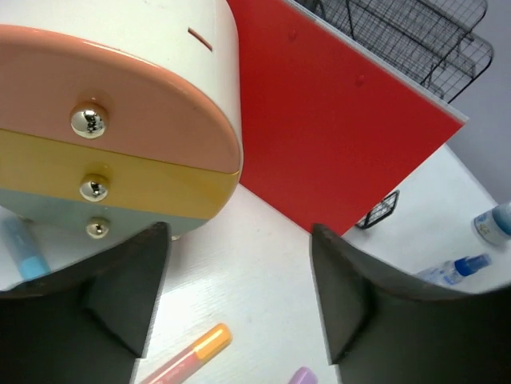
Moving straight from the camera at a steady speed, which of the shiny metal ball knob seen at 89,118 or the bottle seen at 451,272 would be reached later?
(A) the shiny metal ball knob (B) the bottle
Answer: (B)
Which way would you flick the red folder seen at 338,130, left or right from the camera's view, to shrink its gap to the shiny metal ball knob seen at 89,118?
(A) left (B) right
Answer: (A)
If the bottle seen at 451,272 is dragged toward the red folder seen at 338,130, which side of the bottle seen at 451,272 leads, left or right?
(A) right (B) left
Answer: (B)
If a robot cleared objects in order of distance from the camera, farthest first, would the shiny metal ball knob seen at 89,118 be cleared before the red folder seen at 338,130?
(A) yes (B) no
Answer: (B)
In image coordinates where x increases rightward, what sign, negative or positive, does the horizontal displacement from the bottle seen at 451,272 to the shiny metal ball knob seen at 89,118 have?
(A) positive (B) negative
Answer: (B)
